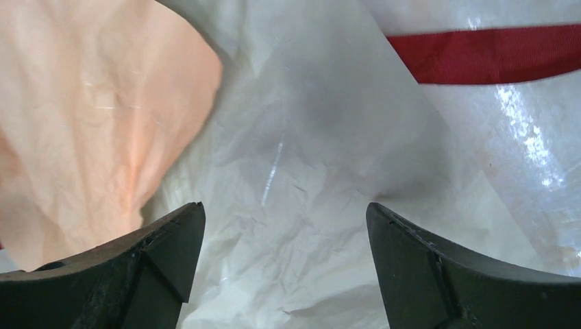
<question>Is the paper seen at 109,66 located on the left relative to the gripper in this image? Return JSON.</question>
<answer>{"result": true}</answer>
<question>Does the TCP fall short of the paper seen at 109,66 after 16 cm along its heading? Return JSON.</question>
<answer>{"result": false}</answer>
